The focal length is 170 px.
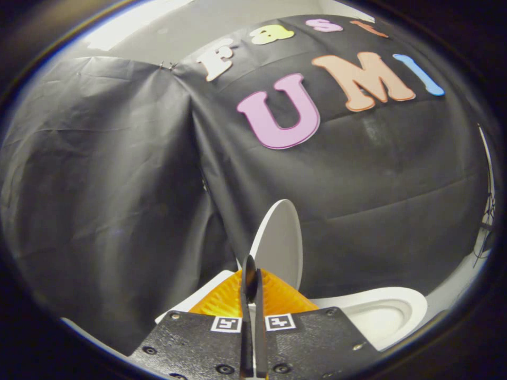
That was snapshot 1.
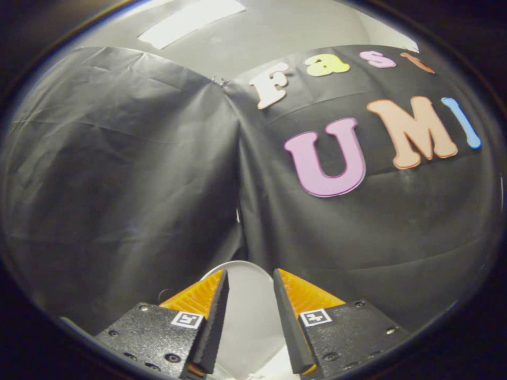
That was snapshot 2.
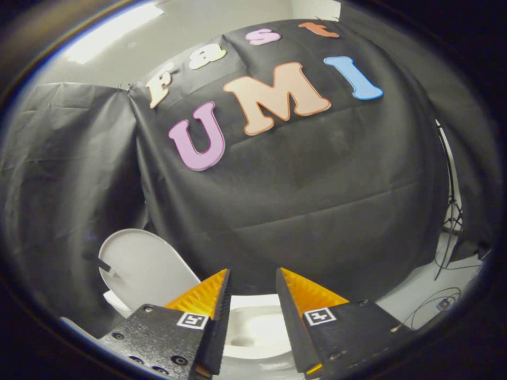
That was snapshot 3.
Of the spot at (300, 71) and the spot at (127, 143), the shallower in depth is the spot at (300, 71).
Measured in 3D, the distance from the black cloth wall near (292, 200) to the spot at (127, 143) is 92.7 centimetres.
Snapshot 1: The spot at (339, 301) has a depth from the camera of 41.5 centimetres.
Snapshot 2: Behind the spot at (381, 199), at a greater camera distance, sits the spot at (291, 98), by 28.5 centimetres.
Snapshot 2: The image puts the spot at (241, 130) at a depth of 83.6 centimetres.
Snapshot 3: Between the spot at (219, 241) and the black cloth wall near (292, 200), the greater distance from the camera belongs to the spot at (219, 241).
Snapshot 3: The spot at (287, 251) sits 61.3 centimetres from the camera.
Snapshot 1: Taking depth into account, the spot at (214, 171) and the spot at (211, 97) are 46.4 centimetres apart.
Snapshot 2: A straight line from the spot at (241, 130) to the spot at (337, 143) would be 49.0 centimetres long.
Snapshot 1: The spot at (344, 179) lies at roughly 49.9 centimetres from the camera.
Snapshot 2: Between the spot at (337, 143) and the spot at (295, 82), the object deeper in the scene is the spot at (295, 82).
